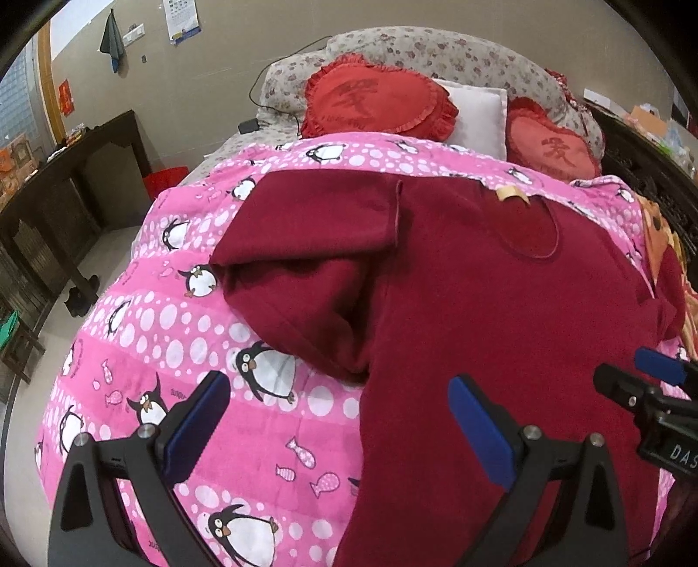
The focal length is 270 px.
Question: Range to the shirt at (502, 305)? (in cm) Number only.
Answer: 18.8

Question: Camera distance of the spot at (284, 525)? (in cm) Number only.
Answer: 12.8

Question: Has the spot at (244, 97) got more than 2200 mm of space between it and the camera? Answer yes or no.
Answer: No

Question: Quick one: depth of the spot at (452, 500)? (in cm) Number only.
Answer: 12.4

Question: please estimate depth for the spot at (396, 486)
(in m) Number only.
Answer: 0.130

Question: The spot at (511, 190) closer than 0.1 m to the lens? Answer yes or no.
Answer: No

